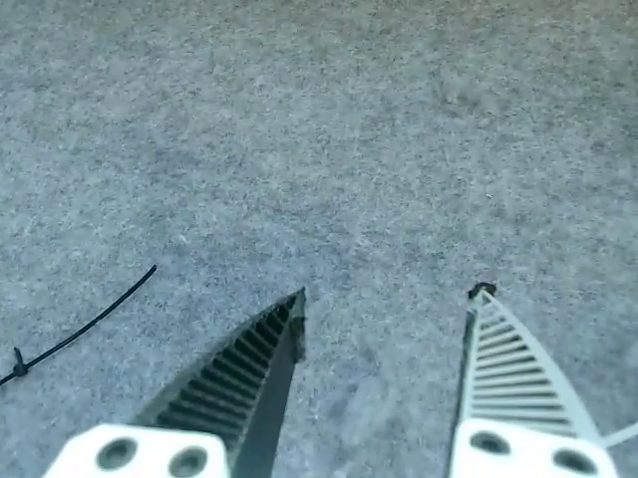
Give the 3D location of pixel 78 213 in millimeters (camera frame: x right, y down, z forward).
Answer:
(-128, -13, 241)

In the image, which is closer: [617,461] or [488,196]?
[617,461]

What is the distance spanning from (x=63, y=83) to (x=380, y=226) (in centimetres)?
22.4

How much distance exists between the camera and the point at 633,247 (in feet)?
0.659

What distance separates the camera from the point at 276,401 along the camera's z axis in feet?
0.348

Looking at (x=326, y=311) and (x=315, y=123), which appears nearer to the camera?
(x=326, y=311)

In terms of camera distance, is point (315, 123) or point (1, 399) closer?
point (1, 399)

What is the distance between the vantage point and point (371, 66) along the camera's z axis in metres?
0.264

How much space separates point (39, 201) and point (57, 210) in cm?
1.4

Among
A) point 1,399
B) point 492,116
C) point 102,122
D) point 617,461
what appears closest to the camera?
point 617,461

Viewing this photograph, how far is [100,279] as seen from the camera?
222 mm

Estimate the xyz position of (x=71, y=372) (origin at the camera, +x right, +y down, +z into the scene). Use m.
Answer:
(-0.111, 0.061, 0.203)

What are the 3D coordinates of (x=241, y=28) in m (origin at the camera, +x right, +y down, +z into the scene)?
(-0.049, -0.135, 0.290)

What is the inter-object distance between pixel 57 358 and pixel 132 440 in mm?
159

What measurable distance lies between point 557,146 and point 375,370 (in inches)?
5.71

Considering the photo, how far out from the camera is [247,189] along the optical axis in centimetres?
23.6

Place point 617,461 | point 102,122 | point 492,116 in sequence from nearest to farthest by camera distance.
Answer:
point 617,461 → point 492,116 → point 102,122

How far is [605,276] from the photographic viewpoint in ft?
0.645

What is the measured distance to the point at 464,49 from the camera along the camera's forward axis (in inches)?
10.33

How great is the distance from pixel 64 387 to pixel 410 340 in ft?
0.506

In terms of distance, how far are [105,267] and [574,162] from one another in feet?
0.781

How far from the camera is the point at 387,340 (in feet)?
0.639

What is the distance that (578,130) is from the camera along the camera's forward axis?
0.754 feet
